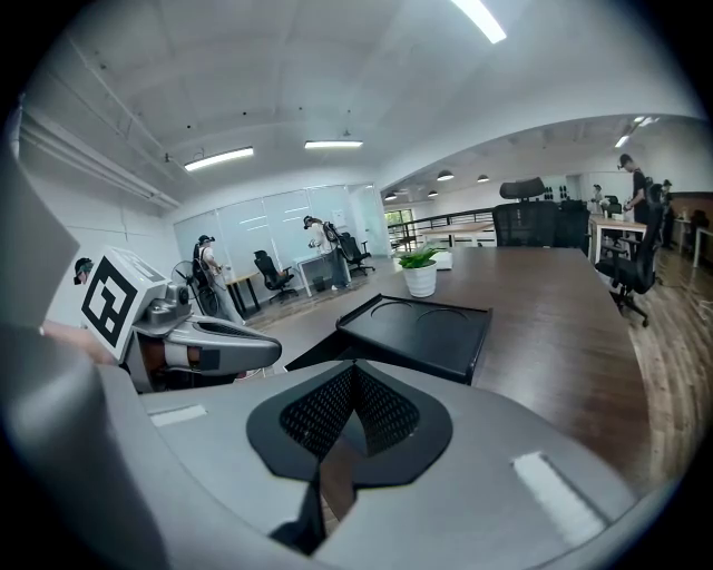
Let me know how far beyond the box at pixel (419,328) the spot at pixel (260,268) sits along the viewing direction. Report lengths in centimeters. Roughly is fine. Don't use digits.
Two hundred eighty-seven centimetres.
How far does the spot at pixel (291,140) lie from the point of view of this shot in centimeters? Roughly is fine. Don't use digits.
Two hundred eighty-four centimetres.
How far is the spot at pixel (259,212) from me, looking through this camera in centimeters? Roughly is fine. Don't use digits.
Three hundred twenty-nine centimetres.
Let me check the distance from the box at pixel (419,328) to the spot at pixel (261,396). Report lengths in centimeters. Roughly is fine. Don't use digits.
Twenty-four centimetres.
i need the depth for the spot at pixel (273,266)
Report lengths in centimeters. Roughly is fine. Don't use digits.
Three hundred nineteen centimetres.
